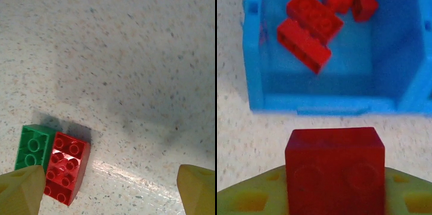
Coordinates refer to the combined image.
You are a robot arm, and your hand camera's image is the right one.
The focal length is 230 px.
Q: How far away from the viewer does the spot at pixel column 294, row 116 sit? A rough figure will do.
A: 269 millimeters from the camera.
Q: What's the range from the camera to the spot at pixel column 374, row 101? A rough figure will do.
A: Looks like 228 millimeters.
Q: Which has more distance from the camera: the red brick at pixel column 335, row 182 or the blue tray at pixel column 322, row 102?
A: I'd go with the blue tray.
Q: Determine whether the spot at pixel column 341, row 170 or the spot at pixel column 305, row 15 is closer to the camera.
A: The spot at pixel column 341, row 170 is in front.
Q: Estimate how far from the lens the spot at pixel column 218, row 97 is. A rough figure will do.
A: It's about 258 millimeters away.
Q: From the camera, how far is the spot at pixel column 280, row 81? A rough figure will do.
A: The depth is 271 millimeters.
